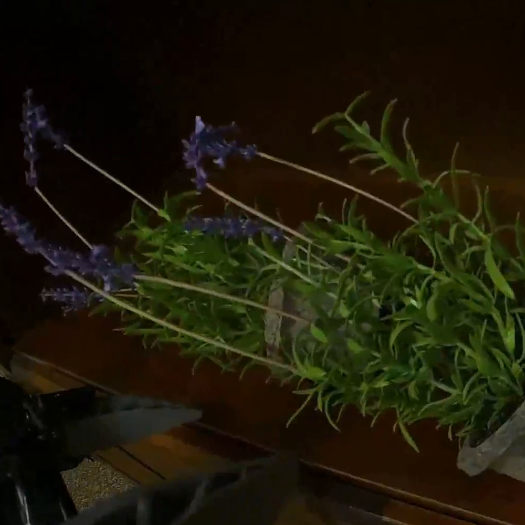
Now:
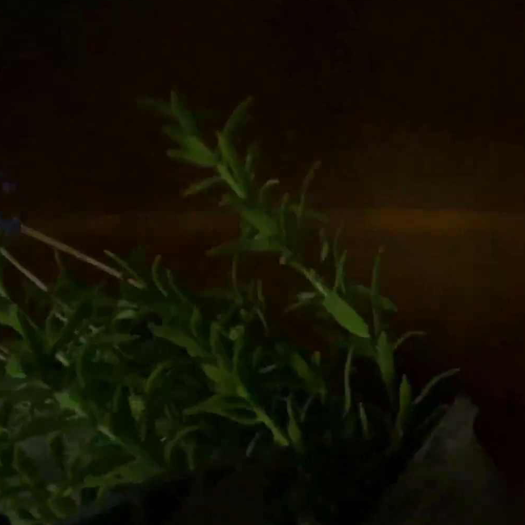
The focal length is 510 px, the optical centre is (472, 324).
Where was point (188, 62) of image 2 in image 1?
[432, 61]
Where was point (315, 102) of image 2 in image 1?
[517, 96]
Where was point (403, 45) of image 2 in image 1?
out of view
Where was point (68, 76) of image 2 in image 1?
[333, 61]
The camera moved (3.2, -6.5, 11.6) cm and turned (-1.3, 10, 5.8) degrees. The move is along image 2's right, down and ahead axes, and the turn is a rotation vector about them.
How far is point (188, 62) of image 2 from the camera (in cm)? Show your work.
In image 1: (432, 61)
Lens distortion: too large to triangulate
Depth by eye ~ 24.5 cm
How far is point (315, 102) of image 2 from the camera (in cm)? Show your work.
In image 1: (517, 96)
Lens distortion: too large to triangulate
Depth by eye ~ 25.6 cm
